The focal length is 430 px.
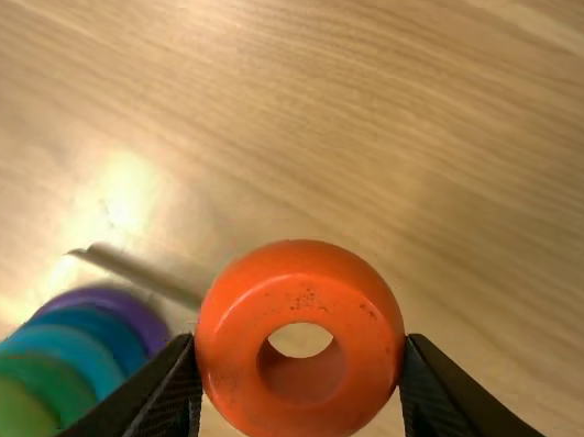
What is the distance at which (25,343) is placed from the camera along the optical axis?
0.165 metres

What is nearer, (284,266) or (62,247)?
(284,266)

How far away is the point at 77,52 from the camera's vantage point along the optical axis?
23.9 cm

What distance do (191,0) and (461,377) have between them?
0.783ft

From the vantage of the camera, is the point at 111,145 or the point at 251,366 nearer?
the point at 251,366

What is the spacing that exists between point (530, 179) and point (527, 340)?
9.3cm

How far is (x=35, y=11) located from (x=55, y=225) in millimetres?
123

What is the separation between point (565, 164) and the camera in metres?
0.237

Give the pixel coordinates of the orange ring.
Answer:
(231,338)

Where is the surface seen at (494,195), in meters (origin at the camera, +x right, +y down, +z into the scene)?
(0.115, -0.013, 0.239)

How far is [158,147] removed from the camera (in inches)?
9.50

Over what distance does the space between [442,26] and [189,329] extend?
217 mm

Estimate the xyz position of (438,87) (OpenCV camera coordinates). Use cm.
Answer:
(8.2, -7.4, 23.6)

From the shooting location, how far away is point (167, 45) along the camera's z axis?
9.37 inches

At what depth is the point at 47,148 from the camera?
0.797 feet

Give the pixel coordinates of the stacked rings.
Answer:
(59,355)

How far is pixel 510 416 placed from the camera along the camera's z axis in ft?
0.195

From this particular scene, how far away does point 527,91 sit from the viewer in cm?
23.5

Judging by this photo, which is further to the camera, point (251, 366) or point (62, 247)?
point (62, 247)
